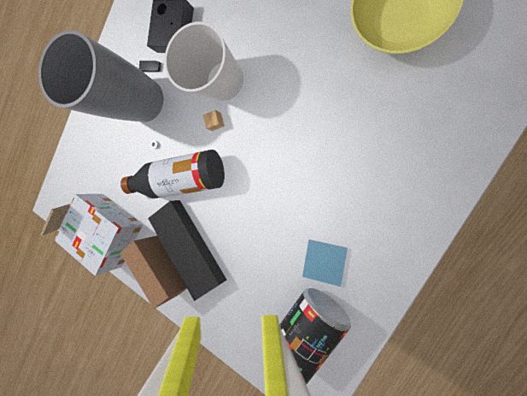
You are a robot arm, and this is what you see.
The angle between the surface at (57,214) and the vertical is 16 degrees.
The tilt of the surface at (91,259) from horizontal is 0 degrees.
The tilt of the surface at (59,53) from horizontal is 90 degrees.
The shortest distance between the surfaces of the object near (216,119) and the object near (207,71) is 17 millimetres.
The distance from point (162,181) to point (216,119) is 126 millimetres.
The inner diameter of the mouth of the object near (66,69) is 91 millimetres.
